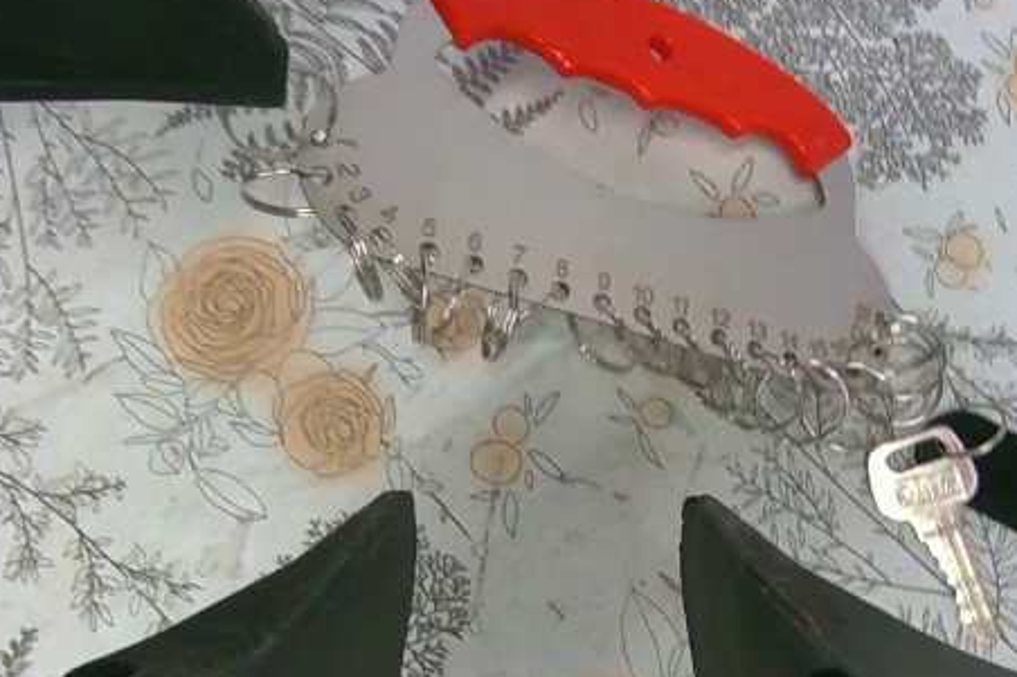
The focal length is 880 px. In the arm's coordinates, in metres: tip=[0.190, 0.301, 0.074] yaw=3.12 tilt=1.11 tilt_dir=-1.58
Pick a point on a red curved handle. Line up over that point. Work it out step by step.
Red curved handle: at (604, 32)
Where the gripper would land: (552, 550)
Offset right in the image: about 0.012 m
Offset up in the image: about 0.121 m
Image right, in the arm's axes = (cos(yaw), sin(yaw)) = (cos(3.12), sin(3.12)) = (-1.000, 0.022)
Image up, in the arm's axes = (-sin(yaw), cos(yaw)) = (-0.022, -1.000)
Move = offset right * image right + offset up * image up = 0.012 * (-1.000, 0.022) + 0.121 * (-0.022, -1.000) = (-0.015, -0.121) m
Goal = tip + move = (0.190, 0.301) + (-0.015, -0.121) = (0.175, 0.180) m
Distance to move = sqrt((-0.015)^2 + (-0.121)^2) = 0.122 m
Lined up already (within 0.02 m)? 0.122 >= 0.02, so no
